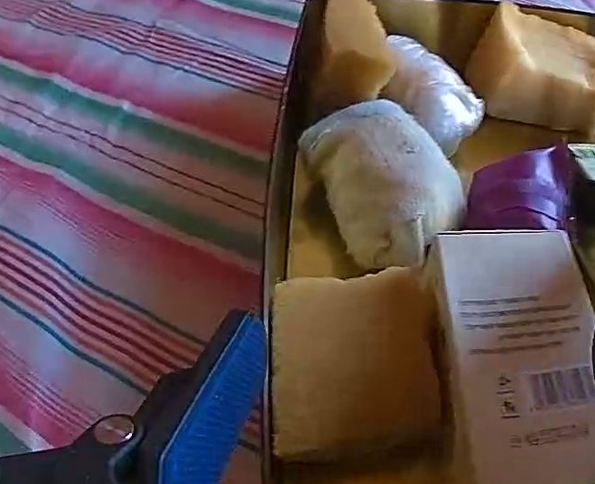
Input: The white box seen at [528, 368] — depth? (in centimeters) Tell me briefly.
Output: 15.7 centimeters.
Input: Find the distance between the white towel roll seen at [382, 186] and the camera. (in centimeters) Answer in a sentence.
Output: The camera is 22.0 centimeters from the white towel roll seen at [382, 186].
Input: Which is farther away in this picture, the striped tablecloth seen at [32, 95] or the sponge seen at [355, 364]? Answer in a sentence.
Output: The striped tablecloth is the more distant one.
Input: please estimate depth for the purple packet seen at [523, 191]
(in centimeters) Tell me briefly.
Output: 21.5 centimeters.
